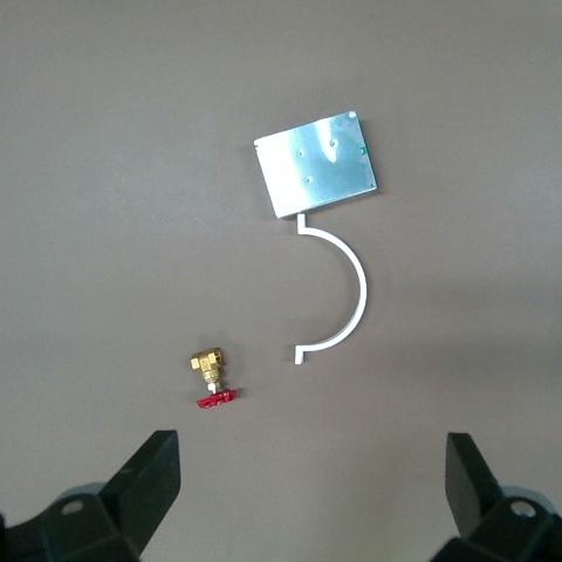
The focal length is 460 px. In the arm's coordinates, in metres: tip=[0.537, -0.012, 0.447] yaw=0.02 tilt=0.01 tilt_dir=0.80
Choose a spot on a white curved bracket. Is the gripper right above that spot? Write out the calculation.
White curved bracket: pixel (307, 231)
Where the gripper would land: (332, 304)
Error right in the image ≈ -0.030 m
Error up in the image ≈ 0.098 m
Image right, in the arm's axes = (cos(yaw), sin(yaw)) = (cos(0.02), sin(0.02)) = (1.000, 0.020)
Image up, in the arm's axes = (-sin(yaw), cos(yaw)) = (-0.020, 1.000)
Move = error right · image right + error up · image up = -0.030 · (1.000, 0.020) + 0.098 · (-0.020, 1.000) = (-0.032, 0.097) m
Goal = tip + move = (0.537, -0.012) + (-0.032, 0.097) = (0.505, 0.085) m
Length of the move = √((-0.032)² + 0.097²) = 0.102 m
Lined up (within 0.02 m)? 0.102 ≥ 0.02, so no
